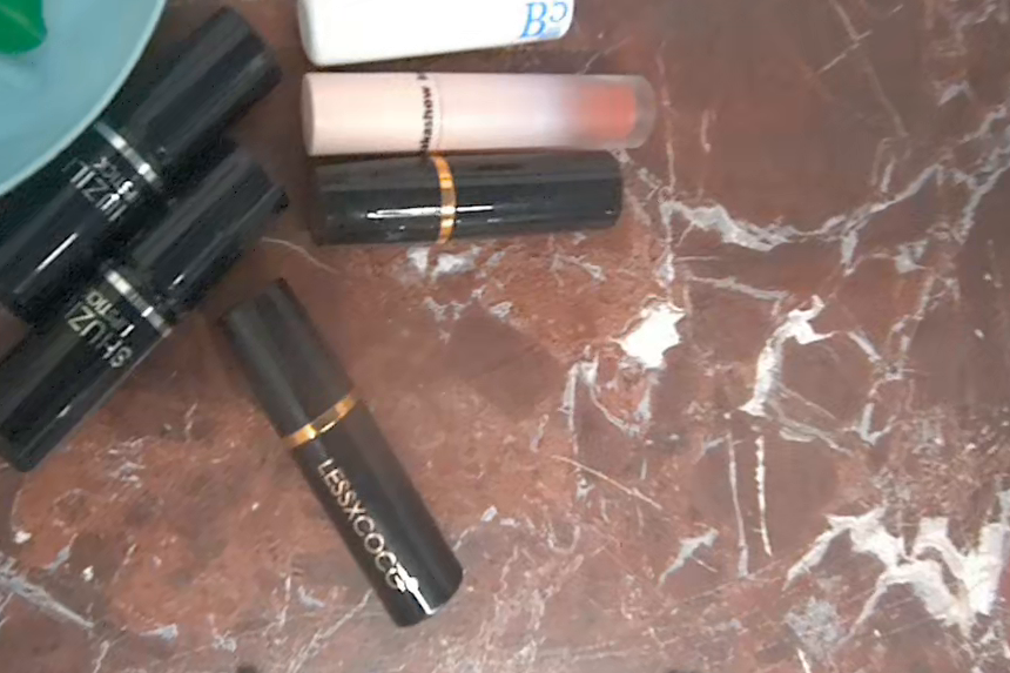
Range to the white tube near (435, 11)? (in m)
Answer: About 0.193m.
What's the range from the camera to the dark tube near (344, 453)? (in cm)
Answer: 17.5cm from the camera.
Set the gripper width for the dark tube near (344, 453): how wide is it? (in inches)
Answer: Something like 0.8in.
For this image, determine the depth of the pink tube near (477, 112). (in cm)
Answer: 19.4cm, roughly.
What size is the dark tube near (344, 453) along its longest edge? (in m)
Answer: It's 0.079m long.
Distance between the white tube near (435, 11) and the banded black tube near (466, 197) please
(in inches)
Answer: About 1.7in apart.
